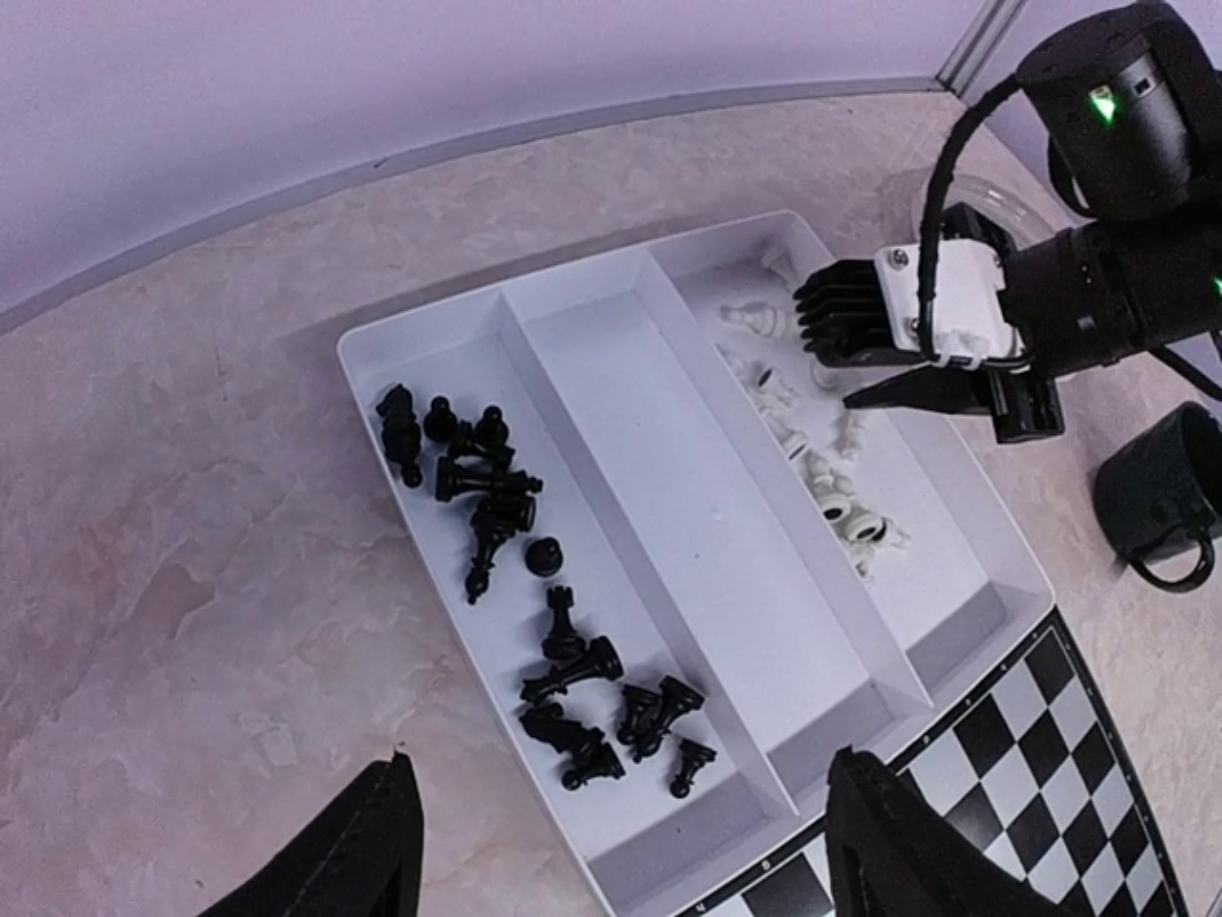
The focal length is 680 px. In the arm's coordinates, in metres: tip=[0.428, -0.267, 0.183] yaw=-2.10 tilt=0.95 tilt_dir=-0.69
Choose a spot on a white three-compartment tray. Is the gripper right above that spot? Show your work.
White three-compartment tray: at (707, 562)
Going straight down, the gripper lands at: (532, 788)
Error right in the image ≈ 0.078 m
Error up in the image ≈ 0.098 m
Image right, in the arm's axes = (cos(yaw), sin(yaw)) = (cos(-2.10), sin(-2.10)) = (-0.505, -0.863)
Image up, in the arm's axes = (-sin(yaw), cos(yaw)) = (0.863, -0.505)
Move = error right × image right + error up × image up = 0.078 × (-0.505, -0.863) + 0.098 × (0.863, -0.505) = (0.045, -0.117) m
Goal = tip + move = (0.428, -0.267) + (0.045, -0.117) = (0.473, -0.384) m
Distance to move = √(0.045² + (-0.117)²) = 0.125 m
Lined up (within 0.02 m)? 0.125 ≥ 0.02, so no
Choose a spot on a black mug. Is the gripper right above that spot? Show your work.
Black mug: at (1159, 486)
Going straight down, the gripper lands at: (532, 788)
Error right in the image ≈ 0.366 m
Error up in the image ≈ 0.128 m
Image right, in the arm's axes = (cos(yaw), sin(yaw)) = (cos(-2.10), sin(-2.10)) = (-0.505, -0.863)
Image up, in the arm's axes = (-sin(yaw), cos(yaw)) = (0.863, -0.505)
Move = error right × image right + error up × image up = 0.366 × (-0.505, -0.863) + 0.128 × (0.863, -0.505) = (-0.074, -0.380) m
Goal = tip + move = (0.428, -0.267) + (-0.074, -0.380) = (0.354, -0.647) m
Distance to move = √((-0.074)² + (-0.380)²) = 0.387 m
Lined up (within 0.02 m)? 0.387 ≥ 0.02, so no
